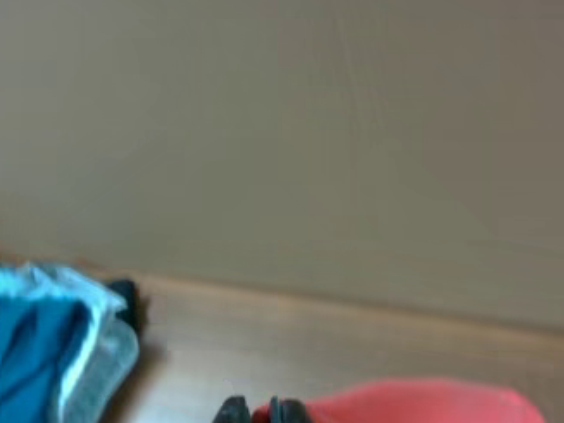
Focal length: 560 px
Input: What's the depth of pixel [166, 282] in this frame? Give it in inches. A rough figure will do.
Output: 34 inches
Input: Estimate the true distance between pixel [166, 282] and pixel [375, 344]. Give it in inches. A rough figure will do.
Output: 13 inches
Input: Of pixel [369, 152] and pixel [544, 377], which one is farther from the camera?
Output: Pixel [544, 377]
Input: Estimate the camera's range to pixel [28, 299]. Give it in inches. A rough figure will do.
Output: 29 inches
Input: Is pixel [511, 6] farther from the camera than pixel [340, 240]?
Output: No
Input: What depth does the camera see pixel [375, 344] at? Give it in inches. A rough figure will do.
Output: 27 inches
